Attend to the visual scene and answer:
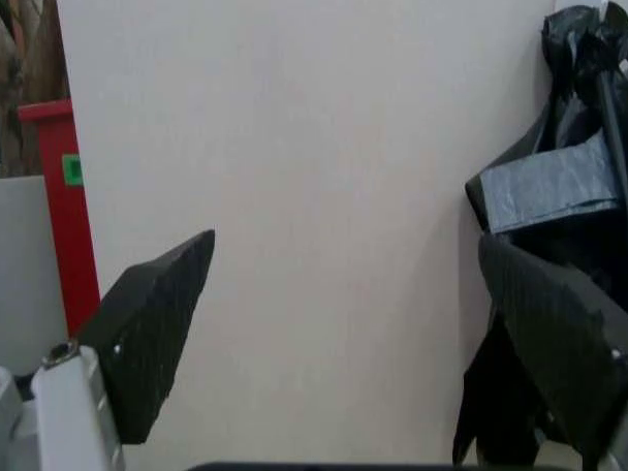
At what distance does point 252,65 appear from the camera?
1.304 feet

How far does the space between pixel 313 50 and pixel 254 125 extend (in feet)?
0.314

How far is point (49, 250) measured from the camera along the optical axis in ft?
2.175

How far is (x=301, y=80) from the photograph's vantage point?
15.73 inches

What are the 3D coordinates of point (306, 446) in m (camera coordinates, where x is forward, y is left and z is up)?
(0.487, 0.011, -0.231)

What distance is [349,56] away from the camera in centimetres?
39.4

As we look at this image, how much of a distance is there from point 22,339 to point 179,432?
40.5 centimetres

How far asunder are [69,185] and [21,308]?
0.219m

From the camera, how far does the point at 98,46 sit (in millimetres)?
397

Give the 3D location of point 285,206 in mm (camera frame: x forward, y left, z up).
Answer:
(427, 35, 28)

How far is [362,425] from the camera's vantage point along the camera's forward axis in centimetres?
47.8

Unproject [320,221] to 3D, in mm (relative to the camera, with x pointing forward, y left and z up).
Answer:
(429, -9, 13)

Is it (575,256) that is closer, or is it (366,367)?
(575,256)

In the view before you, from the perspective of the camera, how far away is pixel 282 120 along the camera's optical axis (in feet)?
1.339

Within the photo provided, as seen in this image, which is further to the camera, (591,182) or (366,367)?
(366,367)

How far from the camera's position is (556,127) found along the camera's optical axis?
1.197ft

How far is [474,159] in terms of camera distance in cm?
41.2

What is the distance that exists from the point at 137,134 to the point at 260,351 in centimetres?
26.0

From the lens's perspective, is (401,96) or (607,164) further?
(401,96)

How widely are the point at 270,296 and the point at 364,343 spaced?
0.446ft
